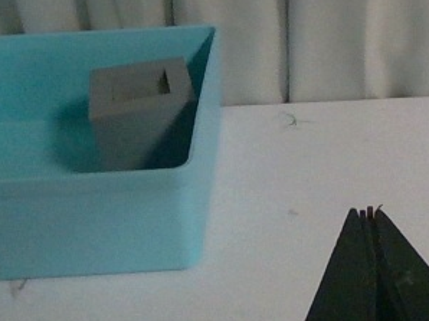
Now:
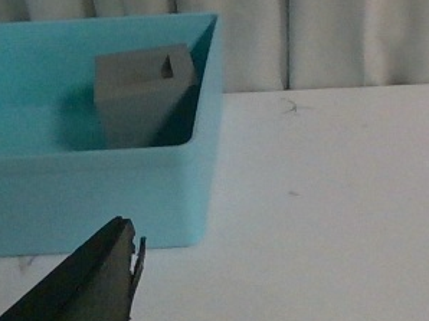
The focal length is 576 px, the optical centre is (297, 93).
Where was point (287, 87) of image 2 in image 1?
[286, 99]
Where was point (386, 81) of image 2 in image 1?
[388, 93]
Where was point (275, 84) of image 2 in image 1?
[274, 96]
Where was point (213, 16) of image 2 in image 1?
[211, 29]
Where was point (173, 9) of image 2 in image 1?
[170, 21]
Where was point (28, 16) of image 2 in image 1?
[21, 27]
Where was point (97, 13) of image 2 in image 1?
[92, 24]
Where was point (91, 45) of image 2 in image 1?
[86, 58]
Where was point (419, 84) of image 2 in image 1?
[421, 97]
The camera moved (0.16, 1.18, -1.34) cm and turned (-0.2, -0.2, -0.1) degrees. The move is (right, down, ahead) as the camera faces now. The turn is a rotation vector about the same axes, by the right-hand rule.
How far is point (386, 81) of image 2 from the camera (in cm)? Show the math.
Same point in image 1: (388, 93)
Lens distortion: small
With the camera's turn undone = (388, 93) rotated by (0.2, 0.2, 0.1) degrees = (390, 91)
Shift in y = 91 - 81 = 10 px
Pixels from centre = 91 - 93 = -2 px
Depth = (focal length · move down - pixels from centre · move ahead) / shift = (576 · 1.18 - (-2) · (-1.34)) / 10 = (679.68 - 2.68) / 10 = 677 / 10 = 67.7 cm
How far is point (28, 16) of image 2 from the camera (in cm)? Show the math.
Same point in image 1: (21, 27)
Lens distortion: small
With the camera's turn undone = (21, 27) rotated by (0.2, 0.2, 0.1) degrees = (23, 25)
Shift in y = 25 - 16 = 9 px, too small to triangulate
Depth by eye ≈ 60.6 cm
